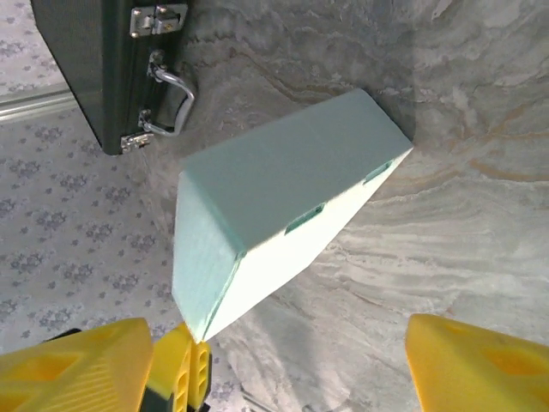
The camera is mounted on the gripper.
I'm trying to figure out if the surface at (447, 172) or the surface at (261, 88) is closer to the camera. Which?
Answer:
surface at (447, 172)
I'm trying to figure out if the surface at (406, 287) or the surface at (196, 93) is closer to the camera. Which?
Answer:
surface at (406, 287)
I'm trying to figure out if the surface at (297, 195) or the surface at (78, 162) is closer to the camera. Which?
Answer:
surface at (297, 195)
